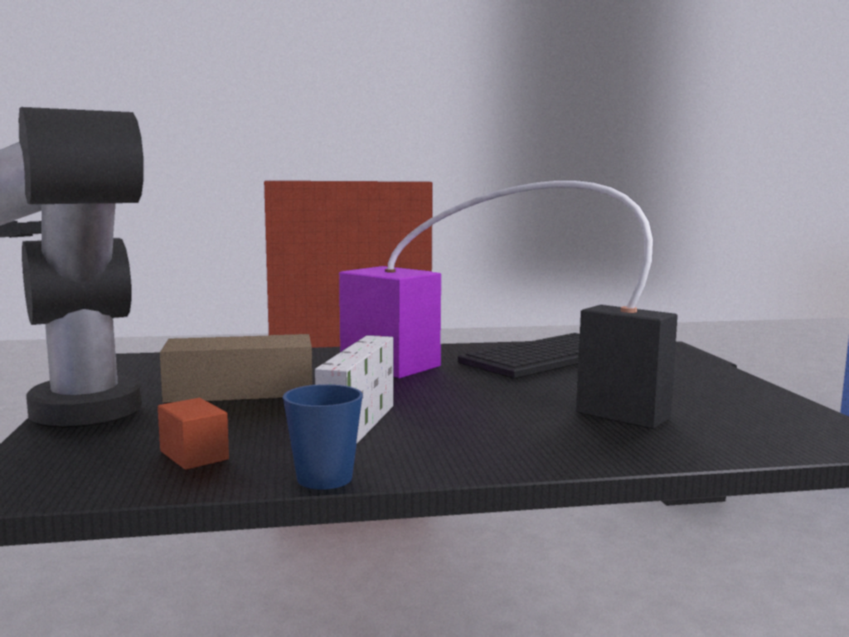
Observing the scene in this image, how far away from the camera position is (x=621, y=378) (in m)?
0.97

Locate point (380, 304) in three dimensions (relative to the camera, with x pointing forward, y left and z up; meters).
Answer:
(1.185, 0.068, 0.021)

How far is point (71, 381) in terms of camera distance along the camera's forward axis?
0.96 metres

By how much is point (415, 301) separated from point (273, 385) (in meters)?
0.26

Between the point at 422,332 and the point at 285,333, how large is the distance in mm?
1220

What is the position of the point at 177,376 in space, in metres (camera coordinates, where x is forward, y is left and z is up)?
(1.045, 0.336, -0.078)

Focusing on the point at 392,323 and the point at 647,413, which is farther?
the point at 392,323

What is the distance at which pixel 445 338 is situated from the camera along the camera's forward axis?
5.31m

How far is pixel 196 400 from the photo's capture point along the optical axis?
0.87m

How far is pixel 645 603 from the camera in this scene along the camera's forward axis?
203.7cm

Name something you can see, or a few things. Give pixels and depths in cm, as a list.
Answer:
- cup (323, 433): 74.7 cm

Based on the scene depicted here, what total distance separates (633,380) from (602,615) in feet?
4.08

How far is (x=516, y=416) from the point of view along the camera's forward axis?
100.1cm

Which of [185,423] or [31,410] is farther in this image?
[31,410]

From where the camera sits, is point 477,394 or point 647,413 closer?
point 647,413

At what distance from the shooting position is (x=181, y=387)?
104.9cm

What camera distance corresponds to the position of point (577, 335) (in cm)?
143.3

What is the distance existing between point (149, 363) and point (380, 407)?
1.598 ft
